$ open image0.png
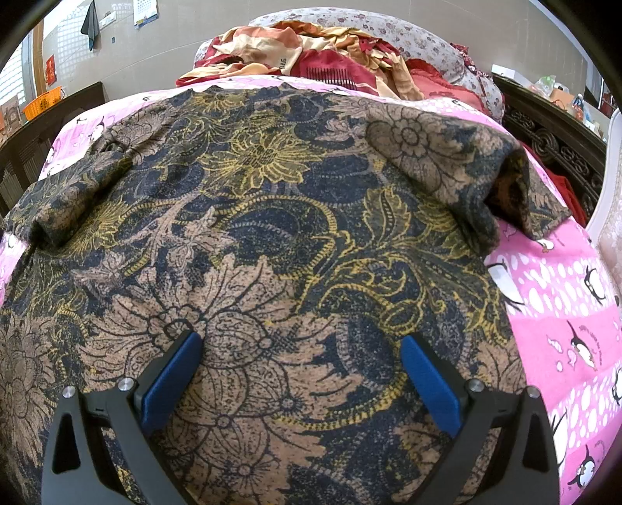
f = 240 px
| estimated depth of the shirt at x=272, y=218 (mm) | 145 |
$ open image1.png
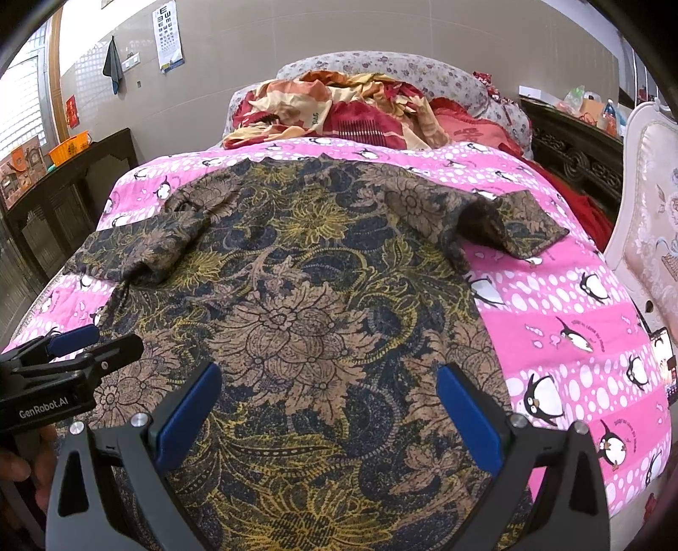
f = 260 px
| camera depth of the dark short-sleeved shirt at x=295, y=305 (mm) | 233 |
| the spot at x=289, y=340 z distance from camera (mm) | 207 |
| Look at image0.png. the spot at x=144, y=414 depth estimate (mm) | 52 |
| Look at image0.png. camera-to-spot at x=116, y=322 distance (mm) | 96 |
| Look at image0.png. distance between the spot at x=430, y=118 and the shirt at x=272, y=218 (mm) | 127 |
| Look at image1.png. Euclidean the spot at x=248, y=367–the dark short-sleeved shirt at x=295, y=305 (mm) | 71 |
